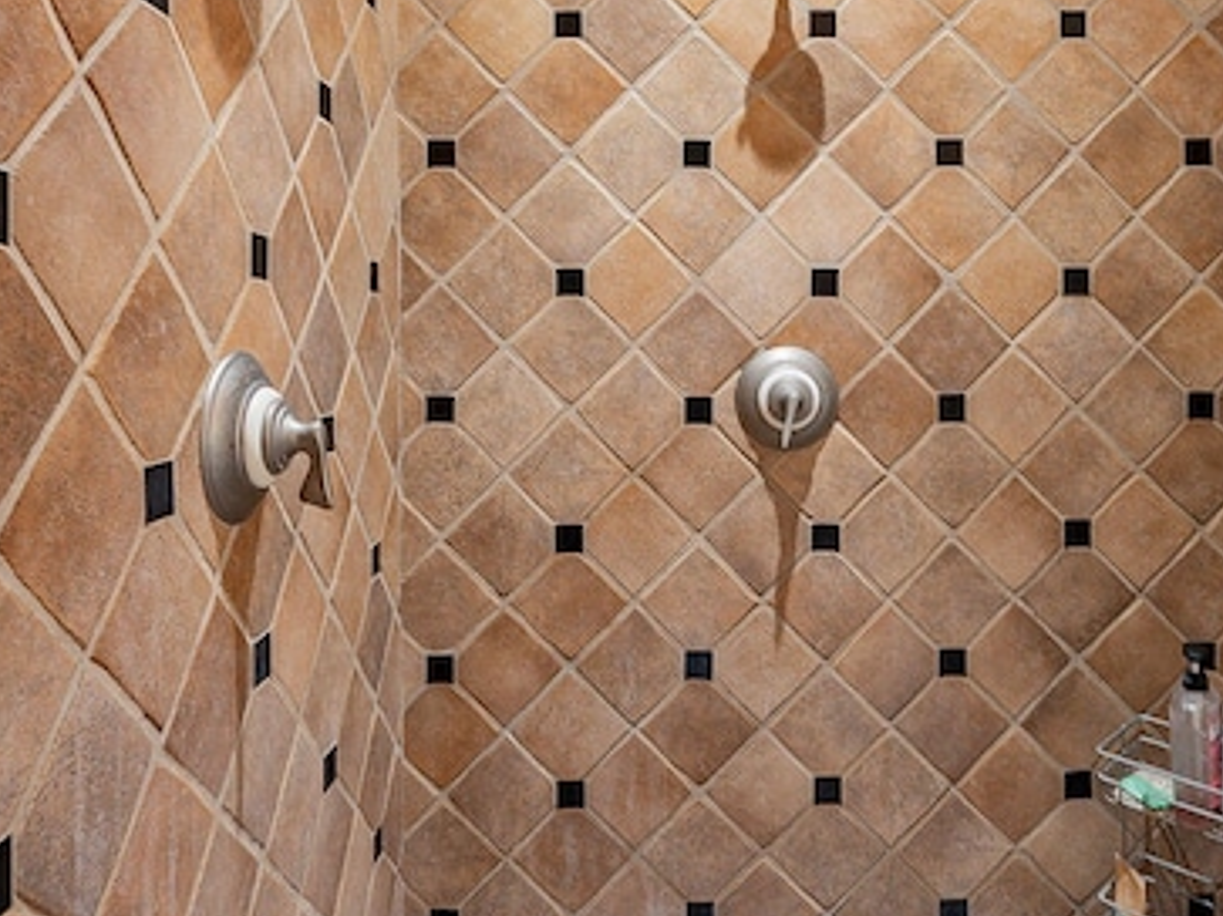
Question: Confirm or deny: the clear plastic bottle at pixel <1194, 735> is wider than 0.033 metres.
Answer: yes

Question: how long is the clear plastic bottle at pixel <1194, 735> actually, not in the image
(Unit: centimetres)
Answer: 20 centimetres

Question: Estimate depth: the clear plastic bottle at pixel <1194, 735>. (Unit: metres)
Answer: 1.15 metres

